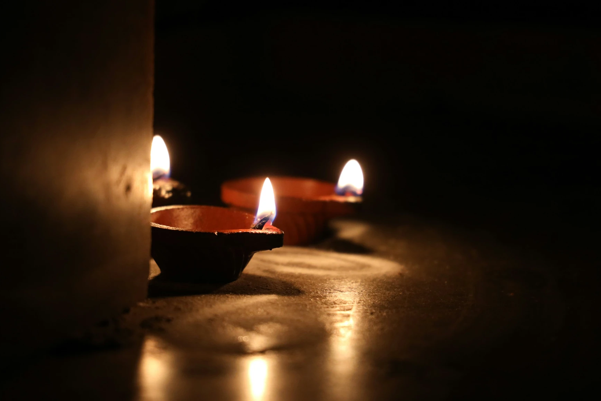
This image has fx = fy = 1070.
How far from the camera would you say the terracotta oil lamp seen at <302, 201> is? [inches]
Approximately 22.1in
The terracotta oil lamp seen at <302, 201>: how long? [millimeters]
Approximately 73mm
